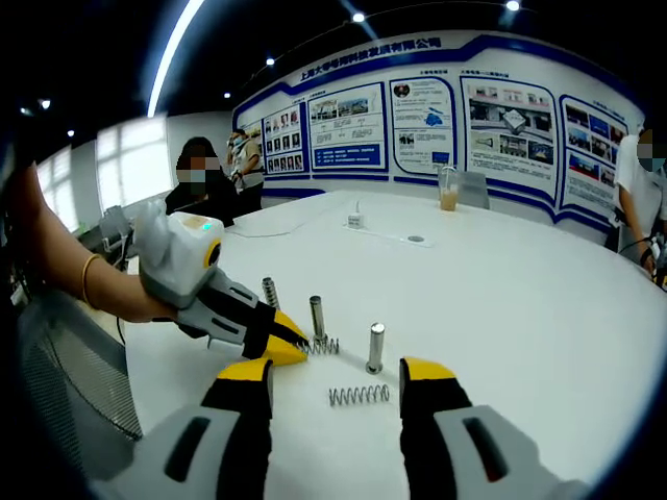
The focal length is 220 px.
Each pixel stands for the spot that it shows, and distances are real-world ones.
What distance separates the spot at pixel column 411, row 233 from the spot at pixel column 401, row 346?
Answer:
37.7 centimetres
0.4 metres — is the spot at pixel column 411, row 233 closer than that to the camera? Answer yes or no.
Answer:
No
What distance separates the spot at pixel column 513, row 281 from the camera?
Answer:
30.1 centimetres
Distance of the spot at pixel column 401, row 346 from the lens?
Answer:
21.8 centimetres
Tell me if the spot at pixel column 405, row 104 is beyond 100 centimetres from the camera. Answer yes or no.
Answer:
Yes
